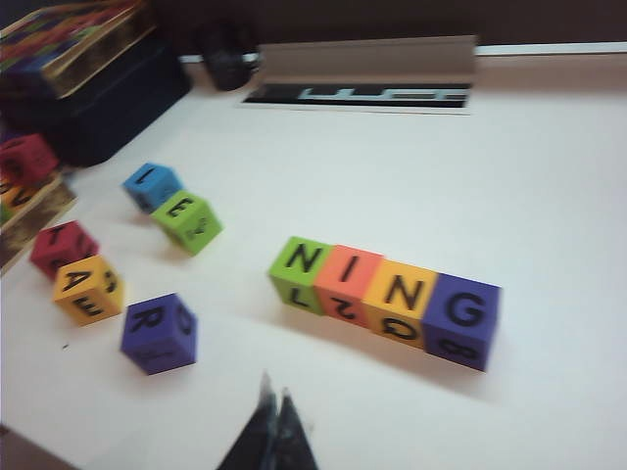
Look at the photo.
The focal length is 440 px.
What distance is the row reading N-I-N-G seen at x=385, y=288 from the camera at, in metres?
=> Approximately 0.379 m
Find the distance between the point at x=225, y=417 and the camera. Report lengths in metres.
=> Approximately 0.388 m
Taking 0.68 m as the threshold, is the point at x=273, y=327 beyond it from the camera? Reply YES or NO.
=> NO
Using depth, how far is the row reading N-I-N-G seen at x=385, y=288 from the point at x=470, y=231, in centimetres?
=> Approximately 13.9 cm
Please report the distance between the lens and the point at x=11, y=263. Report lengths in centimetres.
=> Approximately 61.0 cm
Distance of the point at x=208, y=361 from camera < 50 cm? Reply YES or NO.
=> YES
